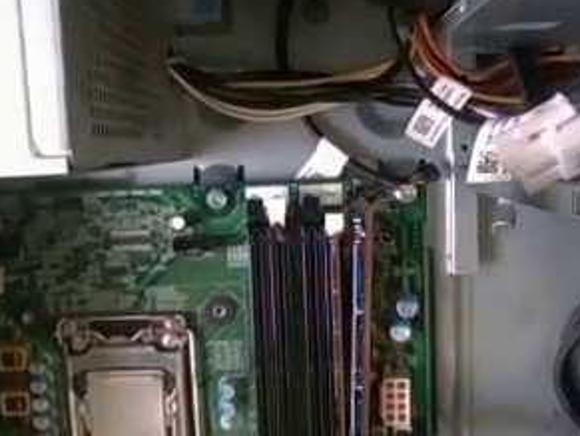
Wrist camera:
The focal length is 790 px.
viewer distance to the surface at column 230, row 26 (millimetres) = 306
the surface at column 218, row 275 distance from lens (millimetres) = 307
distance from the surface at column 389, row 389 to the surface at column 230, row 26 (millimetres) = 152
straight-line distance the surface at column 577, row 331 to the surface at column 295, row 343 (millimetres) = 114
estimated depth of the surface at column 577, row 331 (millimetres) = 314
